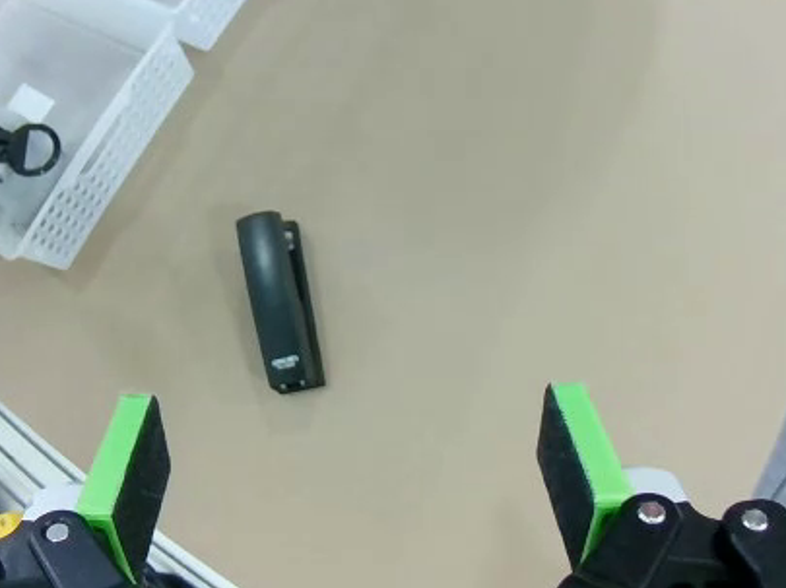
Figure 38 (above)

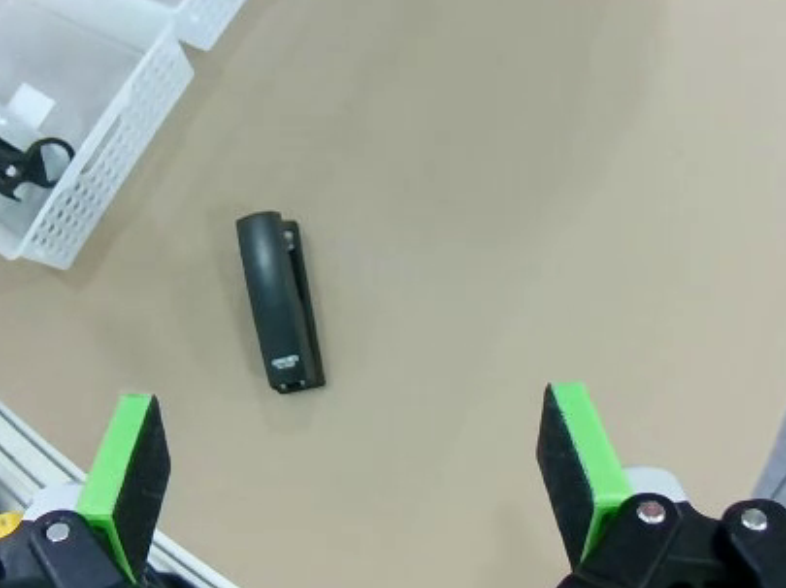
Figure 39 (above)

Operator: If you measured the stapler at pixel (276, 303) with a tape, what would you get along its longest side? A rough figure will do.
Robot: 0.12 meters
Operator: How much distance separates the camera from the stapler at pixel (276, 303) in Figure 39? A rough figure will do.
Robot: 0.44 meters
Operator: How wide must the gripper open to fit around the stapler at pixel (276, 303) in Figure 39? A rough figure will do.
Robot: 0.04 meters
